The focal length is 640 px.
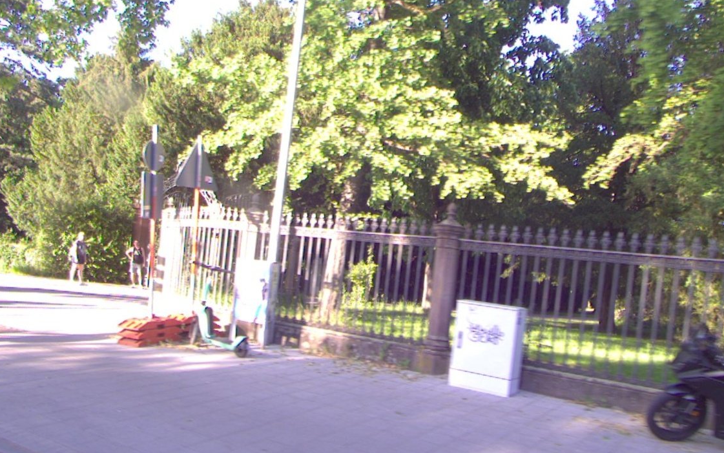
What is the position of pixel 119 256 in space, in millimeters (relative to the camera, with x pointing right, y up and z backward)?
(-9313, -1161, -25211)

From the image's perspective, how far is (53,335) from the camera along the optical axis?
9.42 meters

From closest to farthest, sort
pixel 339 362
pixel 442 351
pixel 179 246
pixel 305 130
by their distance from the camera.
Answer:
1. pixel 442 351
2. pixel 339 362
3. pixel 305 130
4. pixel 179 246

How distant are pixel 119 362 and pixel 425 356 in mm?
3900

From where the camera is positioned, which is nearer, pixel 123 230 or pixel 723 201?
pixel 723 201

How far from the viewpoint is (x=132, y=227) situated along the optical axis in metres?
25.6

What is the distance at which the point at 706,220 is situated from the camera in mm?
17641

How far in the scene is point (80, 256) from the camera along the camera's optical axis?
20871 millimetres

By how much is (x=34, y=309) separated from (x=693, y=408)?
456 inches

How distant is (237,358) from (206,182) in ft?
9.83

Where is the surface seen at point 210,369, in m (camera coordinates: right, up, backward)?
(-1.85, -1.70, -7.82)

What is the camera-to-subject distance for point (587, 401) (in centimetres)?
725

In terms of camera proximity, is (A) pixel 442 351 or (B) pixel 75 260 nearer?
(A) pixel 442 351

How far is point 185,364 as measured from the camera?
8.10 m

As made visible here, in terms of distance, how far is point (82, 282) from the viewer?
69.2ft

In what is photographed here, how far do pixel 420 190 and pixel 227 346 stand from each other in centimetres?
1899

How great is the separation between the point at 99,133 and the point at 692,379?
148 ft

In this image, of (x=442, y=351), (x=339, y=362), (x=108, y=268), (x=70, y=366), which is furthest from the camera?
(x=108, y=268)

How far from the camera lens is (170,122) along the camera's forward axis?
34.4 meters

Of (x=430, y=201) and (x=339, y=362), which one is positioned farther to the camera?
(x=430, y=201)

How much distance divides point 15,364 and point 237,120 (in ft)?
20.0

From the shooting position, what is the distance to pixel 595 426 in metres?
6.32

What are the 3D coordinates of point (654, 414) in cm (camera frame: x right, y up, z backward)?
(279, -171, -579)
